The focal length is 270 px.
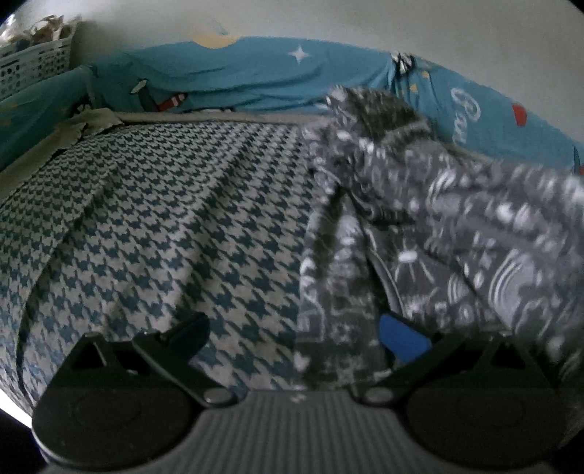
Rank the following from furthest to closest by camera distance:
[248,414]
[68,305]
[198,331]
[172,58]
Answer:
1. [172,58]
2. [68,305]
3. [198,331]
4. [248,414]

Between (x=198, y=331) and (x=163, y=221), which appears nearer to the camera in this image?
(x=198, y=331)

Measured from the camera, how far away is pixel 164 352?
0.260ft

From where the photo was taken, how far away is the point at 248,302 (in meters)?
0.19

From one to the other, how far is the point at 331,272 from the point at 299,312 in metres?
0.04

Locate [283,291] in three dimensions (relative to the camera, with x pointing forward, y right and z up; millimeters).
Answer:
(201, -11, -31)

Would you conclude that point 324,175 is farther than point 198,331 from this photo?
Yes

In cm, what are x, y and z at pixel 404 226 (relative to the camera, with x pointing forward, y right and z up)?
(26.2, 10.8, 2.4)

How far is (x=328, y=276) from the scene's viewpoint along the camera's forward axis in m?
0.19

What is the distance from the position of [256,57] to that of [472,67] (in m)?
0.51

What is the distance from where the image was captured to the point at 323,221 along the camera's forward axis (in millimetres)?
239

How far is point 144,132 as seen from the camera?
1.301ft

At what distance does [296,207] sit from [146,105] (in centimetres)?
46.5

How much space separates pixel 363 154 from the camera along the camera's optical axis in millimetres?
255

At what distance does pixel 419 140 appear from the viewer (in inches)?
13.14

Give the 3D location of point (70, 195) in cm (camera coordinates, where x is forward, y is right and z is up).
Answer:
(25.5, -29.7, 7.0)

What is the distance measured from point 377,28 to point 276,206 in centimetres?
50.5

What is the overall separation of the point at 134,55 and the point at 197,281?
23.16 inches

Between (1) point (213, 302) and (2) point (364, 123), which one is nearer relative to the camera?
(1) point (213, 302)

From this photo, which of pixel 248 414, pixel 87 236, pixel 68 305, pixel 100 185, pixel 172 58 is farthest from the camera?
pixel 172 58

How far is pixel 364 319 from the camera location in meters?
0.16

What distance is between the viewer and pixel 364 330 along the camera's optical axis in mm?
158

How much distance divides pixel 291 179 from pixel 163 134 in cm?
26.2
